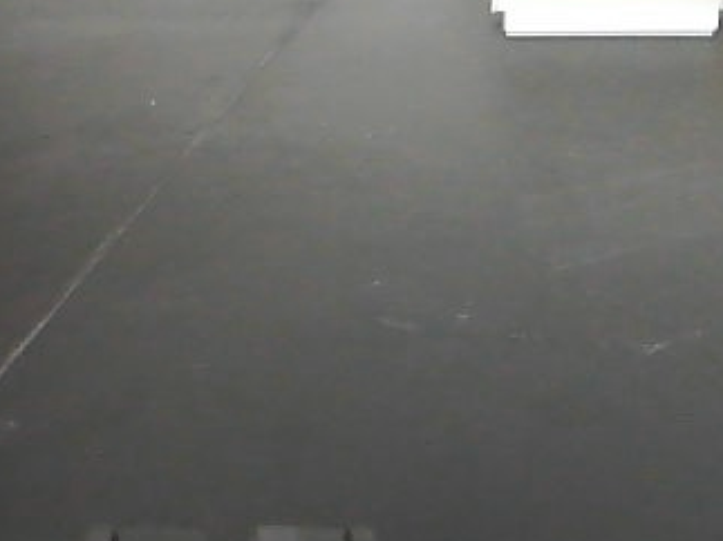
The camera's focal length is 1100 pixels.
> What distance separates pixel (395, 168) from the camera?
It's 584 millimeters away.
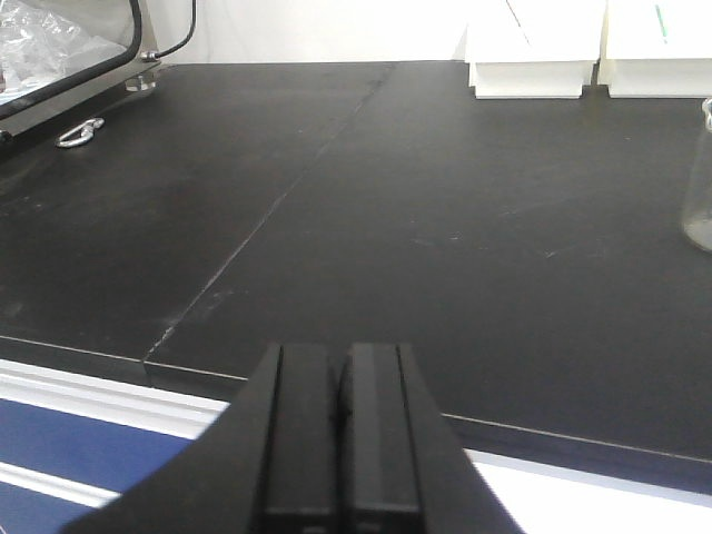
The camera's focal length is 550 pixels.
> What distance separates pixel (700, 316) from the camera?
It's 340 millimeters away.
